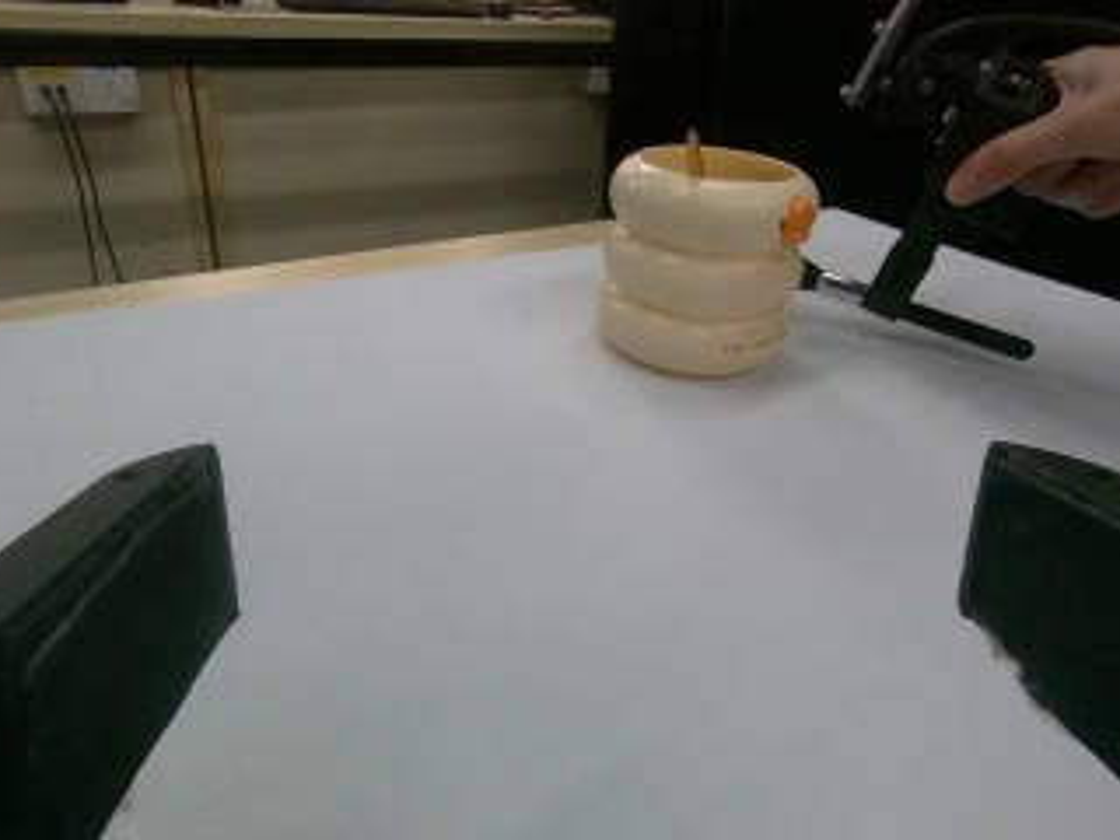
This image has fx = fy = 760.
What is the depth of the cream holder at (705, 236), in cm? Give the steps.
Real size ≈ 9.6 cm
Edges: (603, 250), (798, 271)
Size in the image = √((798 - 603)² + (271 - 250)²) = 196 px
Distance = focal length · real size / size in the image = 760 · 9.6 / 196 = 37.2 cm
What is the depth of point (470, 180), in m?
1.805
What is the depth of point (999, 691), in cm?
22.7
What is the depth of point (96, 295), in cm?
48.0
